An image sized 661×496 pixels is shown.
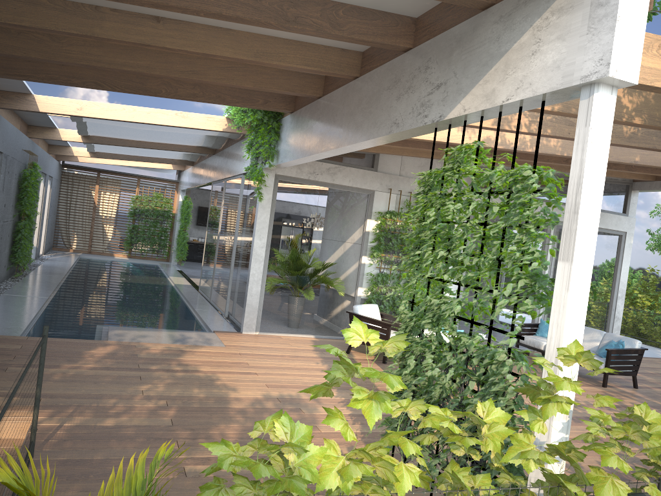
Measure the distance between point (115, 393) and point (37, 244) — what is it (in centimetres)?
1275

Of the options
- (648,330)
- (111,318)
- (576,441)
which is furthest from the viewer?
(648,330)

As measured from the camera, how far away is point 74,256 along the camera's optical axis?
62.9 ft

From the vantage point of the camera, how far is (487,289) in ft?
11.0

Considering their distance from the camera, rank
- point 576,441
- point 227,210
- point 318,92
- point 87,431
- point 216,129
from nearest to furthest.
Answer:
1. point 87,431
2. point 576,441
3. point 318,92
4. point 216,129
5. point 227,210

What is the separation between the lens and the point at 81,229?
20.8 metres

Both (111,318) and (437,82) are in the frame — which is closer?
(437,82)

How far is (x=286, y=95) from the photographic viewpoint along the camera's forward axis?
797cm

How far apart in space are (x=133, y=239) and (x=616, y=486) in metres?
20.8

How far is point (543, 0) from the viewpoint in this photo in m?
3.29

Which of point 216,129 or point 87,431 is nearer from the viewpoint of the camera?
point 87,431

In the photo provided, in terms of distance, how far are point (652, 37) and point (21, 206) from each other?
11.5 m

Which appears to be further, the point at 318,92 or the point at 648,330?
the point at 648,330

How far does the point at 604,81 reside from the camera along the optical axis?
2866 millimetres

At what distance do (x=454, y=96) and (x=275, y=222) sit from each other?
573 cm

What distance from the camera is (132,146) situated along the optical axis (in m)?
13.7

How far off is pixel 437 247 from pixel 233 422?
2457mm

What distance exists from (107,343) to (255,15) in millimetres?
4906

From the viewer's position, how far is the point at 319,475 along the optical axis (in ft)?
5.73

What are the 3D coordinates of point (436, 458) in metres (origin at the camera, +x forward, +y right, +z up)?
(3.87, 0.71, -1.43)

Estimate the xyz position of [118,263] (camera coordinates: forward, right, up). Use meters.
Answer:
(19.26, -7.13, -0.53)

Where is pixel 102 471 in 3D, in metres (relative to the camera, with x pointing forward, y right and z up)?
(3.85, -1.53, -1.50)

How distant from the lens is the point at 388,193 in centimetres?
1013
